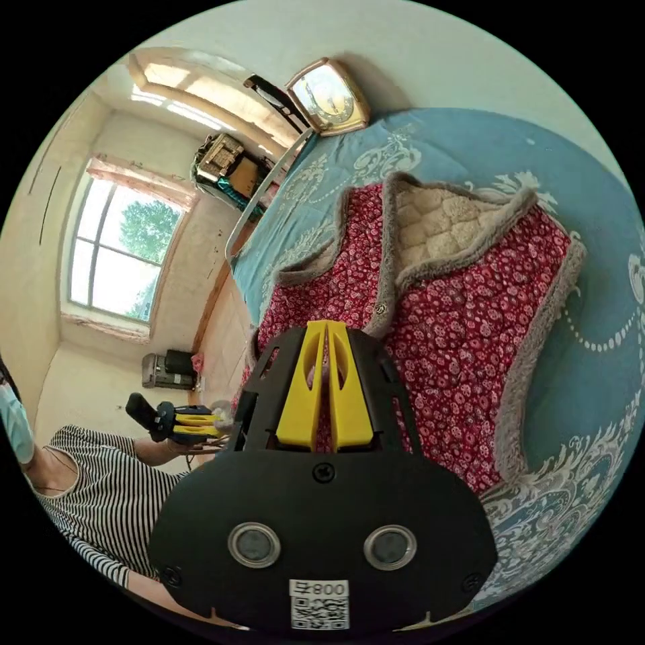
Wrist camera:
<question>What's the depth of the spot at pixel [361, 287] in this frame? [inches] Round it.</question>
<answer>12</answer>
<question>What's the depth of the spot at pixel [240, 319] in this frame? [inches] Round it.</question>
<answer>77</answer>
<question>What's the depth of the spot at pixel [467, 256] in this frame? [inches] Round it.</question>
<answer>7</answer>
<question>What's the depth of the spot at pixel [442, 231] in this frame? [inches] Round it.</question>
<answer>9</answer>
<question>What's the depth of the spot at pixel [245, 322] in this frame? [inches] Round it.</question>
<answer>73</answer>
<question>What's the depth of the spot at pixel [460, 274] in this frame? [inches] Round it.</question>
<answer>8</answer>
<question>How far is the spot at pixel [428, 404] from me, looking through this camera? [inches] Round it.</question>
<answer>7</answer>
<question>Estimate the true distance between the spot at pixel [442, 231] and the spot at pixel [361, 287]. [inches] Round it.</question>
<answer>6</answer>
